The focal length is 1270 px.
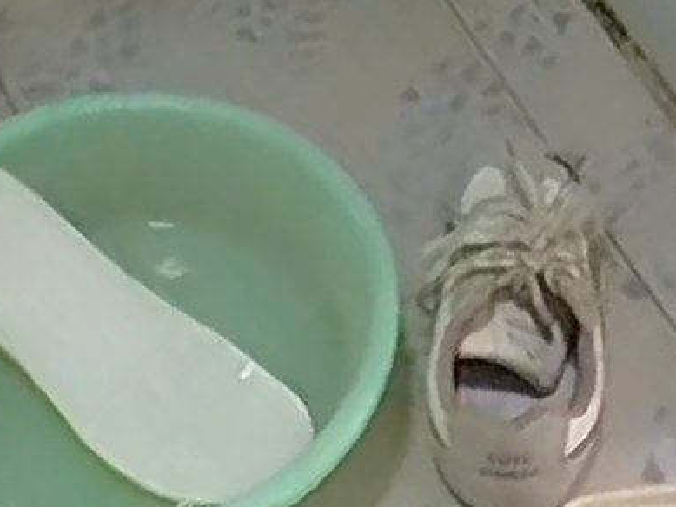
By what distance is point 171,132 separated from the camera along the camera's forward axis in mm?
661

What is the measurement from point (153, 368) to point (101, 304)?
42 millimetres

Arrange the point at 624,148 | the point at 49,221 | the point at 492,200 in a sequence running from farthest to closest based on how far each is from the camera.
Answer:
the point at 624,148 → the point at 492,200 → the point at 49,221

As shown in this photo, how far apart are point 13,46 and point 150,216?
0.841 feet

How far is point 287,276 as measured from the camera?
2.204 ft

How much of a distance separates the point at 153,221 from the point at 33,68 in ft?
0.77

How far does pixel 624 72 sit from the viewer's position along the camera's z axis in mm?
837

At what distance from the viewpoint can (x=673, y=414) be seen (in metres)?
0.70

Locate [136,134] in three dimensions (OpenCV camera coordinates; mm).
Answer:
(-103, -61, 660)

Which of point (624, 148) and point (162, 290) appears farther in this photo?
point (624, 148)

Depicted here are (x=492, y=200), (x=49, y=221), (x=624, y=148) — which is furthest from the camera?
(x=624, y=148)

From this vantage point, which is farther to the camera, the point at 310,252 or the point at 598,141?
the point at 598,141

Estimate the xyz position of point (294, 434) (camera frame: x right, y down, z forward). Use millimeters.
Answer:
(-23, 96, 669)

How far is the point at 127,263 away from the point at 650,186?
337 mm

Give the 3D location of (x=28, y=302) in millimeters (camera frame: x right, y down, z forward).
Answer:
(-154, 25, 641)

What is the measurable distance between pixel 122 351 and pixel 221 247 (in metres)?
0.07

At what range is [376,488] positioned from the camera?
0.68 metres

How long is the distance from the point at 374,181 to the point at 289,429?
189 mm

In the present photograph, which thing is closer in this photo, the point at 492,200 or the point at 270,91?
the point at 492,200

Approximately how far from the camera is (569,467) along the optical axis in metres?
0.63

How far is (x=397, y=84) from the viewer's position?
821 millimetres

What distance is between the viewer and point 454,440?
25.13 inches

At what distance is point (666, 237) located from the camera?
2.545 ft
